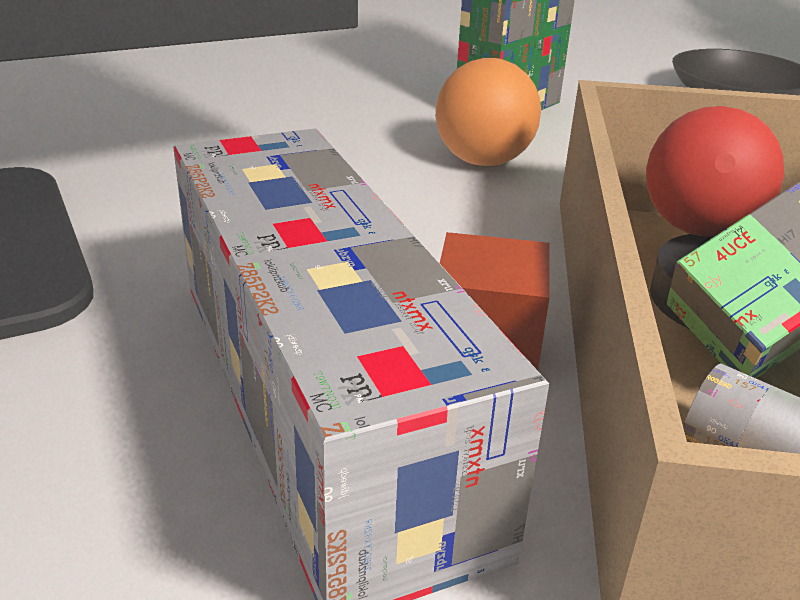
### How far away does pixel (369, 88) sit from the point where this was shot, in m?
0.657 m

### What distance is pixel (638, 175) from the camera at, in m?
0.469 m

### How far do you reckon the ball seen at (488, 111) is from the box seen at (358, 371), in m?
0.302 m

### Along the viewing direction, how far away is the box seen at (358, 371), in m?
0.226 m

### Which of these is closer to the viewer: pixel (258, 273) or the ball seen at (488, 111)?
Pixel (258, 273)

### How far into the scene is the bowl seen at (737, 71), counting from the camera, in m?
0.693 m

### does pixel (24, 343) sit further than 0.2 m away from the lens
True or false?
True

